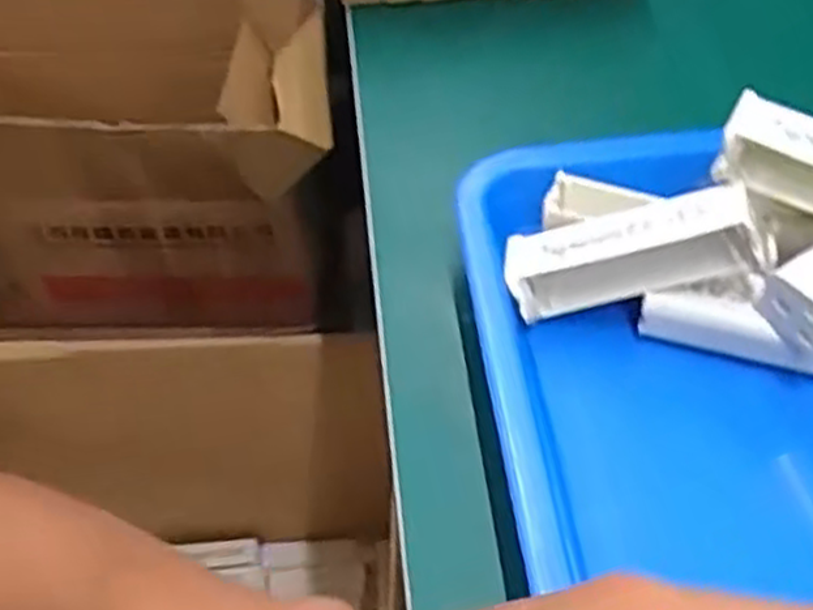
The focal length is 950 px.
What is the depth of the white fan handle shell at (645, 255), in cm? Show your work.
Endpoints: (505, 283), (751, 222)
Actual size ≈ 10.4 cm
Size in the image = √((751 - 505)² + (283 - 222)²) = 253 px
Distance from the camera = focal length × actual size / size in the image = 950 × 10.4 / 253 = 39.1 cm
